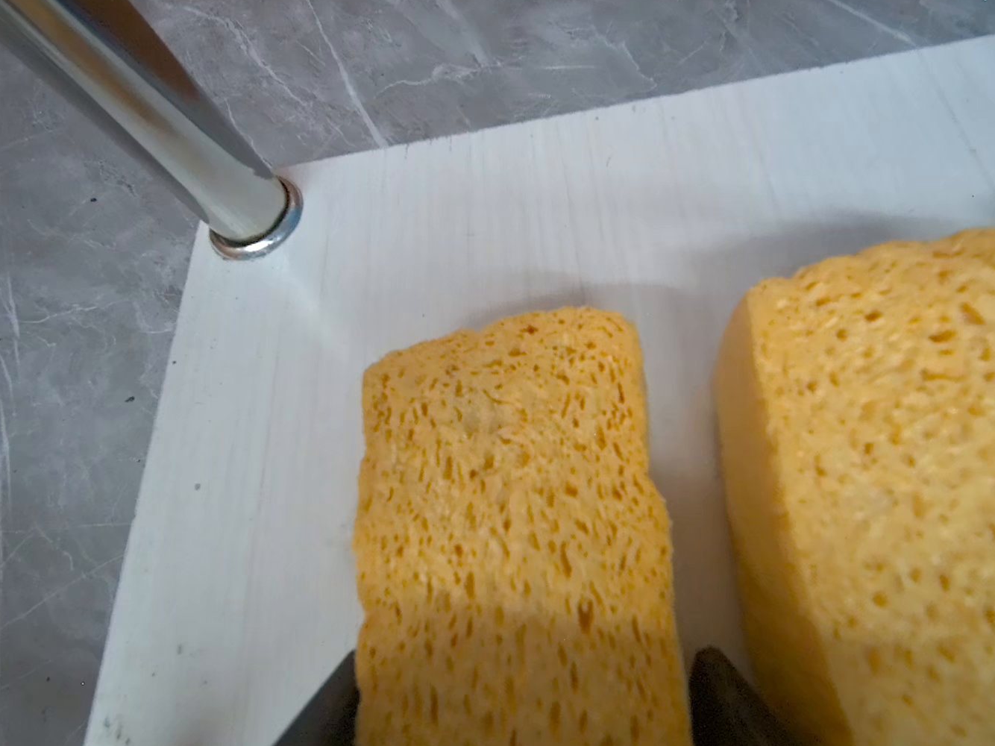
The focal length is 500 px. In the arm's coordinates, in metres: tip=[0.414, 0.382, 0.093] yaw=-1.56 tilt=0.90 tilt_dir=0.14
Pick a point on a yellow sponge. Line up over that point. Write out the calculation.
Yellow sponge: pixel (525, 732)
Spot straight below the gripper: (535, 674)
Offset right in the image ≈ 0.002 m
Offset up in the image ≈ -0.005 m
Image right, in the arm's axes = (cos(yaw), sin(yaw)) = (cos(-1.56), sin(-1.56)) = (0.011, -1.000)
Image up, in the arm's axes = (-sin(yaw), cos(yaw)) = (1.000, 0.011)
Move = offset right * image right + offset up * image up = 0.002 * (0.011, -1.000) + (-0.005) * (1.000, 0.011) = (-0.005, -0.002) m
New position = tip + move = (0.414, 0.382) + (-0.005, -0.002) = (0.409, 0.380) m
Length of the move = sqrt((-0.005)^2 + (-0.002)^2) = 0.005 m
Lined up before moving (within 0.02 m)? 0.005 < 0.02, so yes
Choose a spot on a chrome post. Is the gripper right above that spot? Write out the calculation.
Chrome post: pixel (48, 2)
Spot straight below the gripper: (535, 674)
Offset right in the image ≈ -0.089 m
Offset up in the image ≈ 0.113 m
Image right, in the arm's axes = (cos(yaw), sin(yaw)) = (cos(-1.56), sin(-1.56)) = (0.011, -1.000)
Image up, in the arm's axes = (-sin(yaw), cos(yaw)) = (1.000, 0.011)
Move = offset right * image right + offset up * image up = -0.089 * (0.011, -1.000) + 0.113 * (1.000, 0.011) = (0.112, 0.090) m
New position = tip + move = (0.414, 0.382) + (0.112, 0.090) = (0.526, 0.472) m
Length of the move = sqrt(0.112^2 + 0.090^2) = 0.144 m
Lined up (within 0.02 m)? 0.144 >= 0.02, so no
